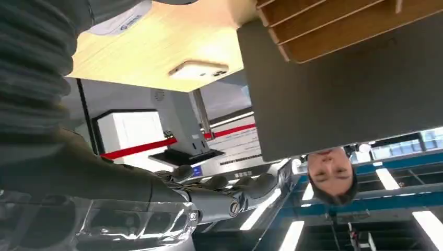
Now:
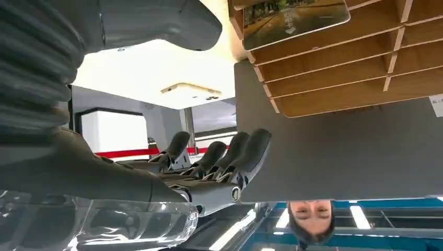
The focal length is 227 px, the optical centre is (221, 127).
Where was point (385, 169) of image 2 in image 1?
[409, 103]
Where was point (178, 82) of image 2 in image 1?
[184, 60]
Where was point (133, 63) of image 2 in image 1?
[136, 44]
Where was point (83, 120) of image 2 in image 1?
[100, 124]
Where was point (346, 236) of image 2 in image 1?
[375, 199]
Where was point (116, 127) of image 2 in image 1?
[132, 126]
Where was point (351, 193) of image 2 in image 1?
[375, 134]
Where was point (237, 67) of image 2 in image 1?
[240, 32]
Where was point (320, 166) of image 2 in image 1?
[339, 113]
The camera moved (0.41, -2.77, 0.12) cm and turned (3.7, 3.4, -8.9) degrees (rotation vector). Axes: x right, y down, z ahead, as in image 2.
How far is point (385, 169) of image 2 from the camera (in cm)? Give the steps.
In image 1: (409, 103)
Lens distortion: small
Without the rotation = (409, 103) rotated by (-3.7, -3.4, 8.9) degrees = (388, 145)
Disparity in y = 145 − 169 = -24 px
Pixels from centre = 145 − 127 = 18 px
Depth = (focal length × move down − pixels from centre × move ahead) ÷ disparity = (227 × (-2.77) − 18 × 0.12) ÷ (-24) = (-628.79 − 2.16) ÷ (-24) = -630.95 ÷ (-24) = 26.3 cm
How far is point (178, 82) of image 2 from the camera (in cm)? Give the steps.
In image 1: (184, 60)
Lens distortion: small
Without the rotation = (184, 60) rotated by (-3.7, -3.4, 8.9) degrees = (181, 69)
Disparity in y = 69 − 82 = -13 px
Pixels from centre = 69 − 127 = -58 px
Depth = (focal length × move down − pixels from centre × move ahead) ÷ disparity = (227 × (-2.77) − (-58) × 0.12) ÷ (-13) = (-628.79 − (-6.96)) ÷ (-13) = -621.83 ÷ (-13) = 47.8 cm
